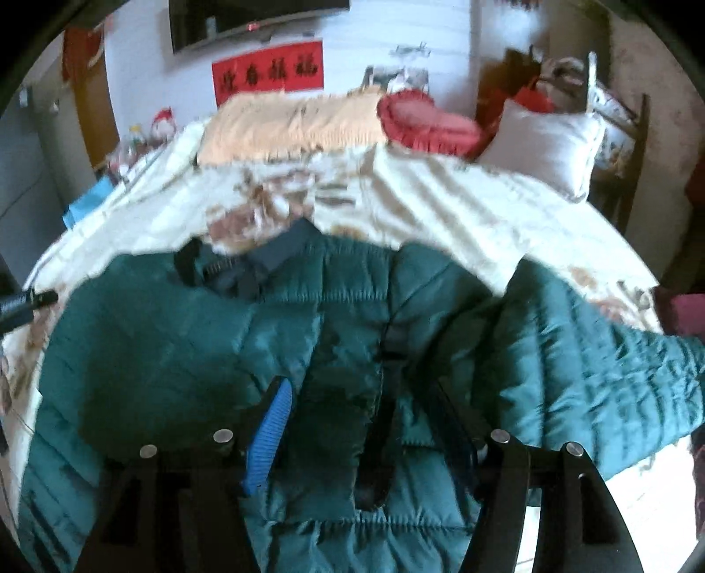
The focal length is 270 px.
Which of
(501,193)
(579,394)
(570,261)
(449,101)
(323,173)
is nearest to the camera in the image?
(579,394)

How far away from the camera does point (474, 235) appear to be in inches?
11.99

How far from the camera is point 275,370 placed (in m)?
0.15

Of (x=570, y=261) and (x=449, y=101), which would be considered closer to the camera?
(x=570, y=261)

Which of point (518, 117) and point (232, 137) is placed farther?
point (232, 137)

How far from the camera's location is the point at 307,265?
227 mm

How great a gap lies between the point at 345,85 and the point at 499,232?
99.3cm

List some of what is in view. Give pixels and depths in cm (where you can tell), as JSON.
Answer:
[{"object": "green quilted jacket", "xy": [335, 309], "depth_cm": 20.0}, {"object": "unfolded sleeve", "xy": [608, 353]}]

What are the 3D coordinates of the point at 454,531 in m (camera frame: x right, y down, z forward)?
(0.052, 0.115, 0.101)

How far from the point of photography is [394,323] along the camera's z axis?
184 mm

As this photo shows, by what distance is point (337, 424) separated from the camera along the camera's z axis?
0.14 m

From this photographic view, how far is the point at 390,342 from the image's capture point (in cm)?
17.3

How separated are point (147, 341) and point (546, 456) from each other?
22.8cm

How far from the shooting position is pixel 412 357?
0.17 m

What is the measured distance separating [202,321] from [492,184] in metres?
0.53

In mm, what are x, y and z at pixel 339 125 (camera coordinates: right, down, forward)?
(-49, -584, 701)

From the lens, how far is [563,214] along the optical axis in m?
0.38

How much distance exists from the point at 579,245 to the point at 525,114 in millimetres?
599
